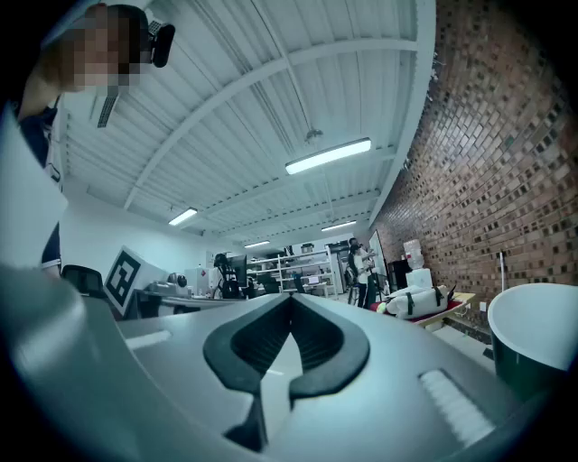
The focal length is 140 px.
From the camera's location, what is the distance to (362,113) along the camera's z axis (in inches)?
53.43

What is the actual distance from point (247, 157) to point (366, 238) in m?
4.501

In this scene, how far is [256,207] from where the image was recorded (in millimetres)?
3370

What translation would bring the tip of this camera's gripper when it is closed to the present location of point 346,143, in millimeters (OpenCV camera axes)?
(651, -1055, 1334)

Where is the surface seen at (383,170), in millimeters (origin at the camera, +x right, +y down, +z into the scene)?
(1897, -1177, 2451)

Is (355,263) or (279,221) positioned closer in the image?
(355,263)

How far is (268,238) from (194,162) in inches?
142.09

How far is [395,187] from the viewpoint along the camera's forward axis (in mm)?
2178

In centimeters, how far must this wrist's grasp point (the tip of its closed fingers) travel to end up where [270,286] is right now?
414.2

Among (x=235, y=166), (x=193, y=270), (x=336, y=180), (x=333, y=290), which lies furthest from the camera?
(x=333, y=290)

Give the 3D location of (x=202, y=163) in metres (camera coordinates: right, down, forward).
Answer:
(-1.395, -0.982, 1.789)

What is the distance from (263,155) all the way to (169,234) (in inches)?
136.19

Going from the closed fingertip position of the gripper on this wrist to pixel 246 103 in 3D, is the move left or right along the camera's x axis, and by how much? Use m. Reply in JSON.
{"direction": "left", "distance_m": 0.502}

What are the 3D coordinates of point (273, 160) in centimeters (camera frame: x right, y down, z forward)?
(-31.3, -107.0, 204.8)

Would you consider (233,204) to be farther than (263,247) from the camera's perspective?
No

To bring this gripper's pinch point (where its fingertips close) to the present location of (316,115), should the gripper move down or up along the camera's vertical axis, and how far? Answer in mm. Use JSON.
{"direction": "up", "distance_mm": 1429}

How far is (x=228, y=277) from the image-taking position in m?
1.903

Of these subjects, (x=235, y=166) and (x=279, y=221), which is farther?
(x=279, y=221)

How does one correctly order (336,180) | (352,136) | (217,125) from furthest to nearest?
1. (336,180)
2. (352,136)
3. (217,125)

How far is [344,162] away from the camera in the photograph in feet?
6.852

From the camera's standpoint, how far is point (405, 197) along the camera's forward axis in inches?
73.84

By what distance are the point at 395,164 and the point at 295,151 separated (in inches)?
68.02

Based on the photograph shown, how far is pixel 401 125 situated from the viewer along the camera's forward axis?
4.628ft

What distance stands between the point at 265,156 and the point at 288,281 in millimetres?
4240

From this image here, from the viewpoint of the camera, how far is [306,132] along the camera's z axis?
1644 mm

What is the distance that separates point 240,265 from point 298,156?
240.4 cm

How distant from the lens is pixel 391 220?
2716 mm
